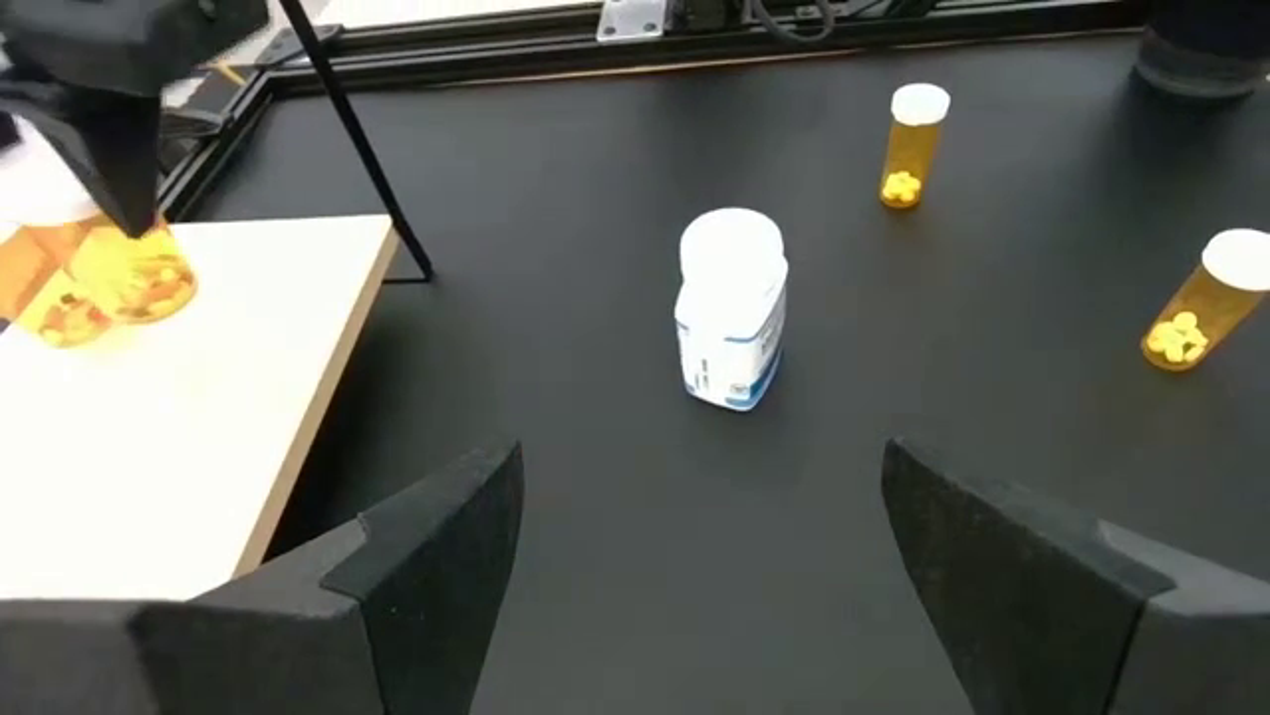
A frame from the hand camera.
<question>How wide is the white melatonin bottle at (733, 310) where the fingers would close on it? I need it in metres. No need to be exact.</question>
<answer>0.05m</answer>
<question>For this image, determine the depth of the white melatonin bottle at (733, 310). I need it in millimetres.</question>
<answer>253mm</answer>
